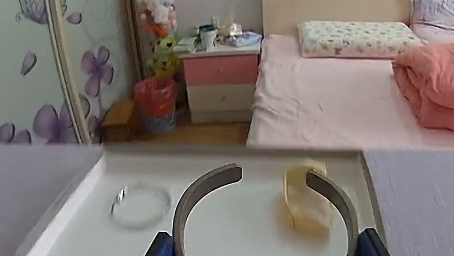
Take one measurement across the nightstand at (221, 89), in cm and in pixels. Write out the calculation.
Physical size ≈ 45.7 cm
Edges: (219, 44), (223, 121)
Size in pixels = sqrt((223 - 219)^2 + (121 - 44)^2) = 77 px
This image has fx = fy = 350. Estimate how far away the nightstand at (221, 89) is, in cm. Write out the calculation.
Depth = focal length * physical size / size in pixels = 350 * 45.7 / 77 = 207.7 cm
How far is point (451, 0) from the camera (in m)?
1.855
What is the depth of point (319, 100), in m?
1.333
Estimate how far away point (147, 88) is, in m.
2.055
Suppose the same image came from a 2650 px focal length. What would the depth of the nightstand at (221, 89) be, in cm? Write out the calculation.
Depth = focal length * physical size / size in pixels = 2650 * 45.7 / 77 = 1572.8 cm
